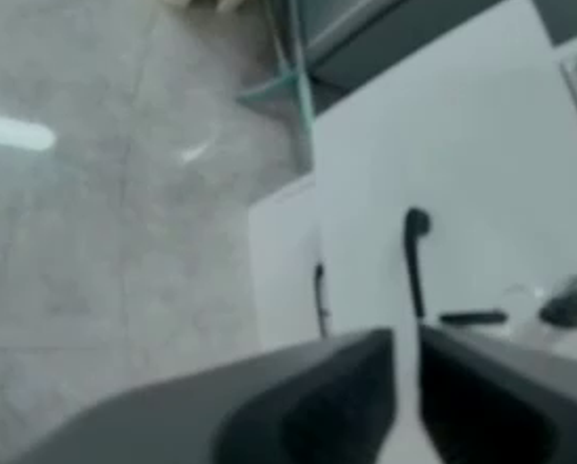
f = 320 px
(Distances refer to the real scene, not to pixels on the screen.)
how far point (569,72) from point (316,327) About 34.2 cm apart.
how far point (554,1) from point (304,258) About 59.1 cm apart.
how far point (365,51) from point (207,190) About 36.7 cm apart.
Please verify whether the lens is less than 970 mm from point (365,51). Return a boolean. True
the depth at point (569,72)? 13.3 cm or so.
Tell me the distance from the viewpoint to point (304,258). Looks like 37.8 cm.
